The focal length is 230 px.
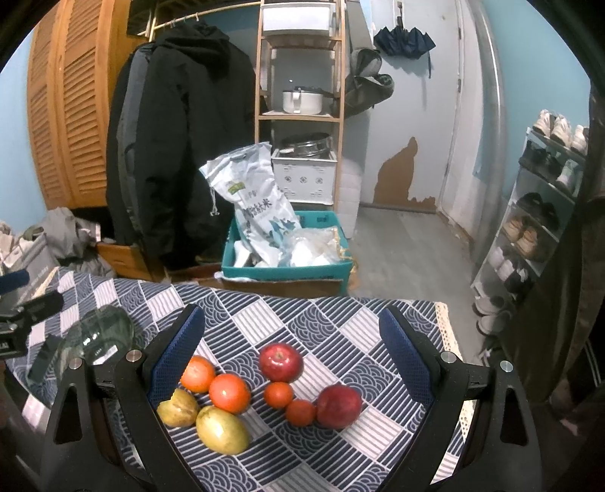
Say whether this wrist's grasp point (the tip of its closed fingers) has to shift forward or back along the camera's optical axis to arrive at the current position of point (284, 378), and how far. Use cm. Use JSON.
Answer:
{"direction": "forward", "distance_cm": 19.0}

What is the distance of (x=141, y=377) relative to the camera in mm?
60

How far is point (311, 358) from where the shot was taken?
382 millimetres

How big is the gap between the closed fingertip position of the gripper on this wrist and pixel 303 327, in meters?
0.32

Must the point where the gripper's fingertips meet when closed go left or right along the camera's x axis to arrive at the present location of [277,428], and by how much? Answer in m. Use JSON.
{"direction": "left", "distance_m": 0.024}

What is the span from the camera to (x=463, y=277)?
1.05m

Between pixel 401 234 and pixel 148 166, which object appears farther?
pixel 401 234

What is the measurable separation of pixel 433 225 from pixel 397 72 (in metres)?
1.12

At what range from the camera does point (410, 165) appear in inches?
58.18

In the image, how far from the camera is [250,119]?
0.74 metres

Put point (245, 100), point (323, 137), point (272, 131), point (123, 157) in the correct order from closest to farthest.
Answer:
1. point (123, 157)
2. point (245, 100)
3. point (323, 137)
4. point (272, 131)

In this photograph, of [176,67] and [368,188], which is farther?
[368,188]

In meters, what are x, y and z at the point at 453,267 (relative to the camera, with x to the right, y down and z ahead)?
(0.947, 0.132, 1.129)

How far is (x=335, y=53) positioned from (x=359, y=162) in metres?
0.55

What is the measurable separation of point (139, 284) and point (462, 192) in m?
1.91

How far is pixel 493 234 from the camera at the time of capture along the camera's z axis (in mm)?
987

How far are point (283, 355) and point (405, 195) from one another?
1.66m

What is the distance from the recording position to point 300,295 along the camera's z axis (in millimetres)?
647

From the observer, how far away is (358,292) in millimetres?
1013

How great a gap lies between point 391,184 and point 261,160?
1.26 meters

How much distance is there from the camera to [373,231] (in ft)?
4.69

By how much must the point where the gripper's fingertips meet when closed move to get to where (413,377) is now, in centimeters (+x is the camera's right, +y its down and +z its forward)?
(4.6, 1.6, -5.7)

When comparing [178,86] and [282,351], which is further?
[178,86]

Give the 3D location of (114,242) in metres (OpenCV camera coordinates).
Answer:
(-0.859, -0.010, 0.889)

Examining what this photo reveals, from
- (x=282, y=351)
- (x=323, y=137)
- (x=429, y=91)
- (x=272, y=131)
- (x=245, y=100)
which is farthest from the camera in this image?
(x=429, y=91)

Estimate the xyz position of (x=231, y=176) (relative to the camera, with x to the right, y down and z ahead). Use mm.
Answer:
(-160, -180, 580)

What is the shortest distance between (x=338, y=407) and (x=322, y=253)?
0.43 m
